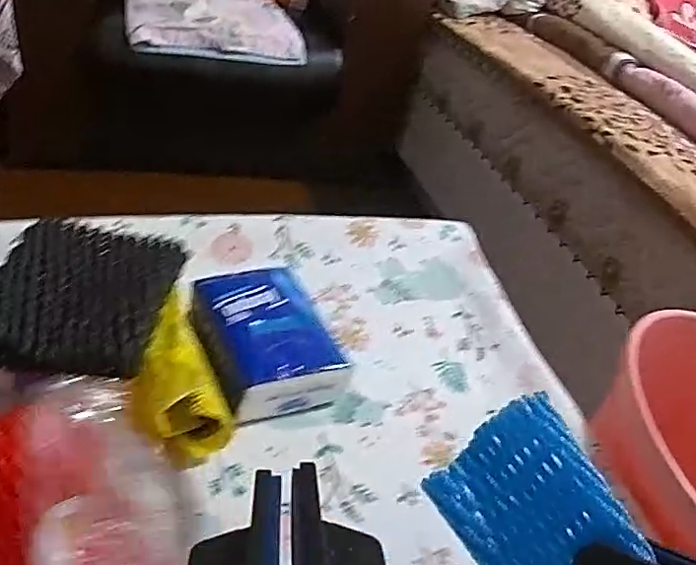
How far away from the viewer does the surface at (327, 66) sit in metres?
1.26
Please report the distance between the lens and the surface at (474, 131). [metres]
1.18
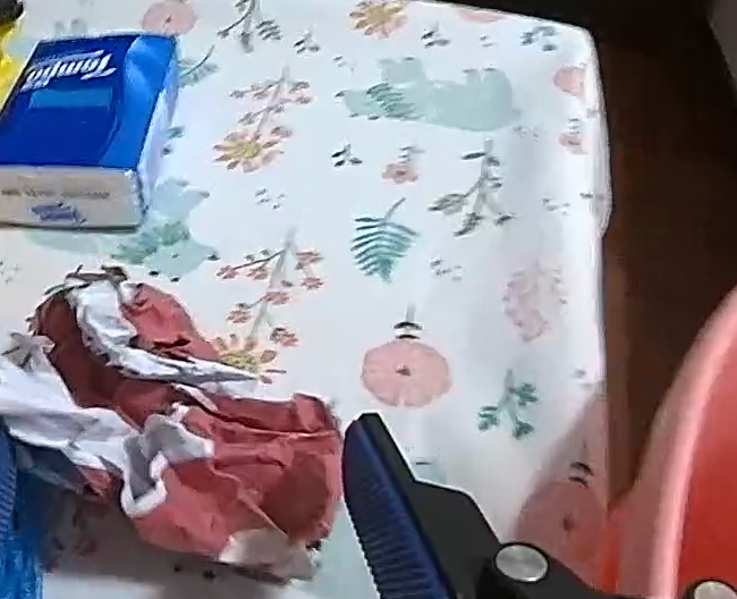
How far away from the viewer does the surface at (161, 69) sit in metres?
0.21
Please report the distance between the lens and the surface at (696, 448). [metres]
0.15
